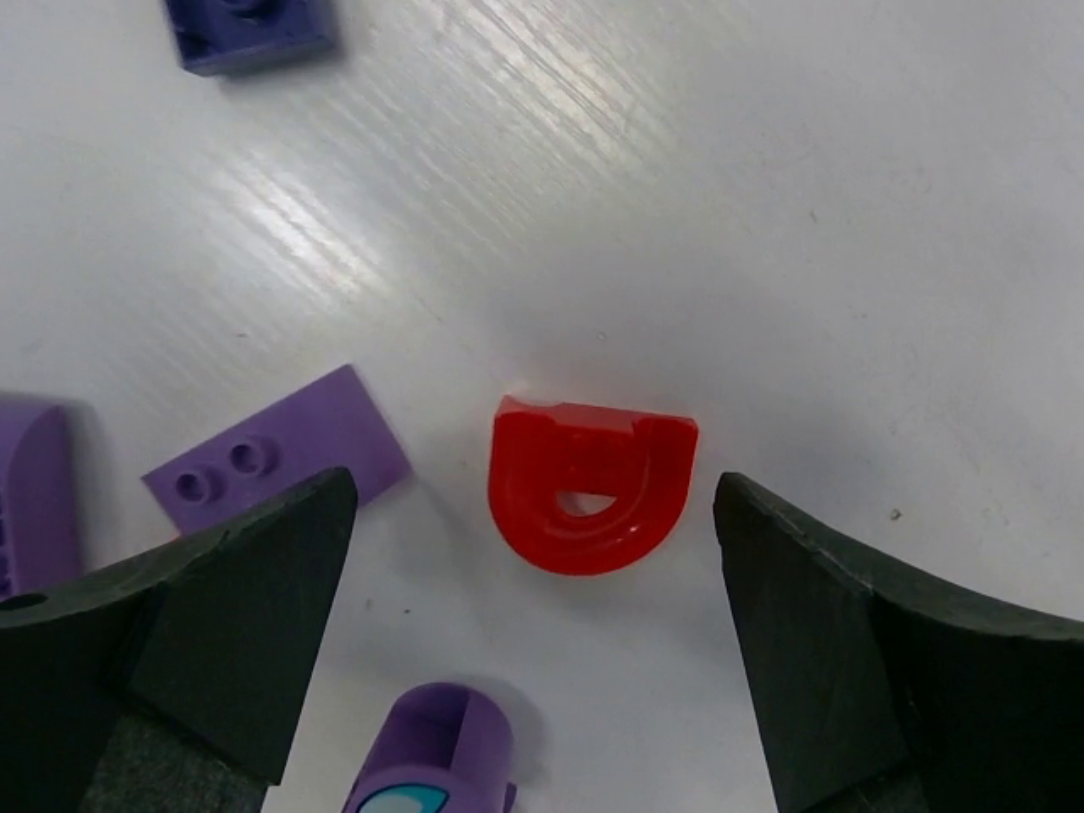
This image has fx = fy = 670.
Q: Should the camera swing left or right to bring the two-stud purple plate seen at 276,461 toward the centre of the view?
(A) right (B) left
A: B
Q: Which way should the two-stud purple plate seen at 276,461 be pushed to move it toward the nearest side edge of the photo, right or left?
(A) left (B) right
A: A
